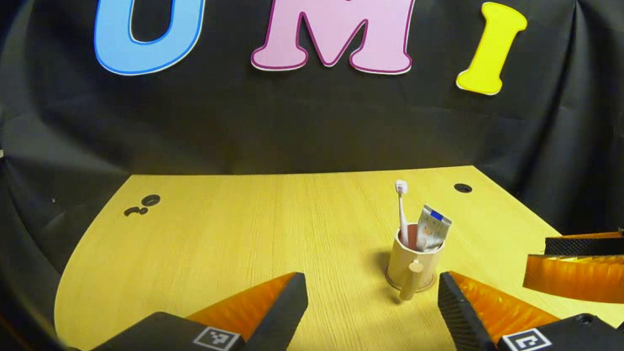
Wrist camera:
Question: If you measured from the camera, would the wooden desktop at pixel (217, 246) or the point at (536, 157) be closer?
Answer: The wooden desktop at pixel (217, 246)

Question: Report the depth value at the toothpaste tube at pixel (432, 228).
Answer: 33.4 centimeters

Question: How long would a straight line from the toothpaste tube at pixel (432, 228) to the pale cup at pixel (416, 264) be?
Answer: 6.1 centimeters

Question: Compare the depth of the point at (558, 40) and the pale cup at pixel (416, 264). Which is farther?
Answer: The point at (558, 40)

